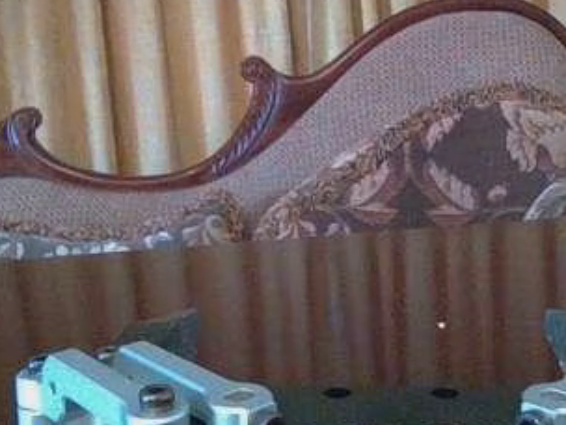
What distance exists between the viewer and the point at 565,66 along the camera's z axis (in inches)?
64.54

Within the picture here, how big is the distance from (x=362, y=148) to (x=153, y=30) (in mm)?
985

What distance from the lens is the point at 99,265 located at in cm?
54.5

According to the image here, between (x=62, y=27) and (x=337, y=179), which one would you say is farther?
(x=62, y=27)

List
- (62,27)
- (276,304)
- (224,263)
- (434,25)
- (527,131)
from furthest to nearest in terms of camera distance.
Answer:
(62,27), (434,25), (527,131), (224,263), (276,304)

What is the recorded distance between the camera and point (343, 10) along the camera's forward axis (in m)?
2.169

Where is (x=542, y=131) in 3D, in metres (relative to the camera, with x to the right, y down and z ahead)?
(0.523, -0.163, 1.424)

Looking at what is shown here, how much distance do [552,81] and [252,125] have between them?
0.707 m

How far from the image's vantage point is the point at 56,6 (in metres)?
2.225

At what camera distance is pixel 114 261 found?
0.553 metres

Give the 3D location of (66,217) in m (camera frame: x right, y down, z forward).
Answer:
(-0.487, 0.007, 1.692)

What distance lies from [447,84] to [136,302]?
1.295 meters

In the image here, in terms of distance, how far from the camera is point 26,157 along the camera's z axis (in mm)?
1777

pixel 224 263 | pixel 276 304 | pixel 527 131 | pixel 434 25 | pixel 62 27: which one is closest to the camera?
pixel 276 304

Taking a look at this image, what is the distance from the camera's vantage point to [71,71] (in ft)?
7.434

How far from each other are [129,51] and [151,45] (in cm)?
7.5

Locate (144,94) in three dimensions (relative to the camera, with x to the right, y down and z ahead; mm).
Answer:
(-424, -367, 2260)

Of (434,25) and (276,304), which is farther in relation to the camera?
(434,25)

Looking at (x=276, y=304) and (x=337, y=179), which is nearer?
(x=276, y=304)

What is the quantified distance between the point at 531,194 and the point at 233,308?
3.632 ft

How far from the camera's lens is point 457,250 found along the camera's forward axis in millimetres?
501

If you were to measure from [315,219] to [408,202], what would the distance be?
0.625 feet

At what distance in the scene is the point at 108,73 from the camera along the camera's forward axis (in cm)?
225.6
